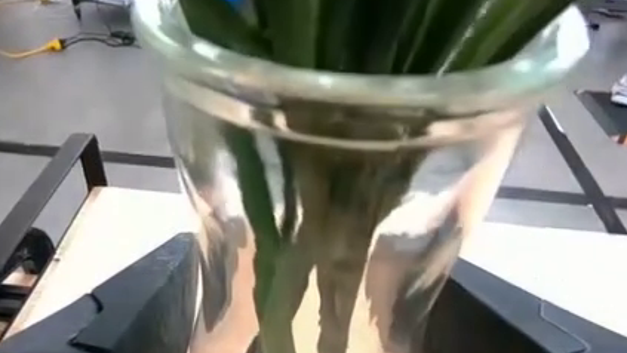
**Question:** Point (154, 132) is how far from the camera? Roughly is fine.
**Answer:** approximately 2.06 m

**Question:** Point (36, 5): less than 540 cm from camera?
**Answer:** yes

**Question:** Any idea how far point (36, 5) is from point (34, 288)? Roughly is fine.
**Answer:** approximately 3.72 m

